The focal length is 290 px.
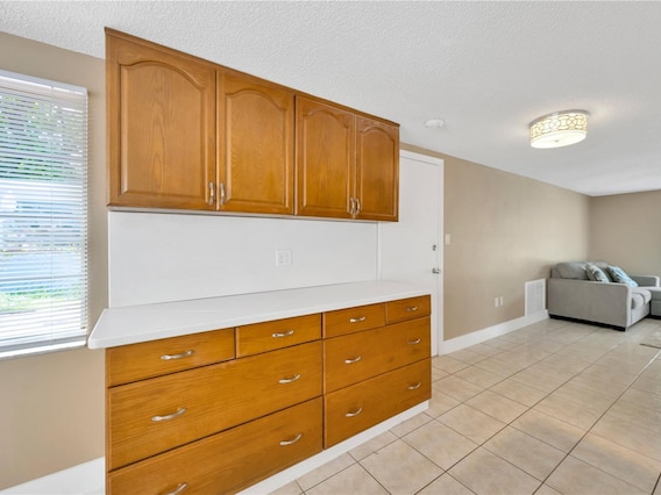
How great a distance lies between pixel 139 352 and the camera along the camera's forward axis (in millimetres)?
1166

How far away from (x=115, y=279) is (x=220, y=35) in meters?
1.34

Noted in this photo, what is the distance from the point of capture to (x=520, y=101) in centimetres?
196

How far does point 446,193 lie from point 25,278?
332cm

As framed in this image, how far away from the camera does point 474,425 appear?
195 cm

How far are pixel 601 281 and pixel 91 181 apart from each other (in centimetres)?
589

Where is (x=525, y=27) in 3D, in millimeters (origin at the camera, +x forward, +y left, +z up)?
(1271, -886, 998)

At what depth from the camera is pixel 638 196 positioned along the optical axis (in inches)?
204

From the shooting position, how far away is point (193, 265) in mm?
1801

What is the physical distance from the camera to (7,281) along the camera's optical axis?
1.43 metres

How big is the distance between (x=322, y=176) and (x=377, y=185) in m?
0.50

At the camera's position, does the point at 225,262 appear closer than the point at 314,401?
No

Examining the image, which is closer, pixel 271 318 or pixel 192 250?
pixel 271 318

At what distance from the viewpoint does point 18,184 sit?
1448mm

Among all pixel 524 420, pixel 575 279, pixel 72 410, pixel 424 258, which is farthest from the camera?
pixel 575 279

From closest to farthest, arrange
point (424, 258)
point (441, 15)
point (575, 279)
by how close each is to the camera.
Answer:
point (441, 15) → point (424, 258) → point (575, 279)

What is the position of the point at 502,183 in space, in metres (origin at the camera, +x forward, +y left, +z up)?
(3.81, -2.33, 0.87)

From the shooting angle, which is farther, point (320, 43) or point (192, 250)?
point (192, 250)

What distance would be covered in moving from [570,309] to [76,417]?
5.73 meters

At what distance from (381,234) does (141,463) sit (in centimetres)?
212

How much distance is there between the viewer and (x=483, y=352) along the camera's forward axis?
10.5ft

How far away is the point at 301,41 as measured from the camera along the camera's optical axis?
143 cm

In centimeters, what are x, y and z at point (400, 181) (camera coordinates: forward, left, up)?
(281, -70, 64)
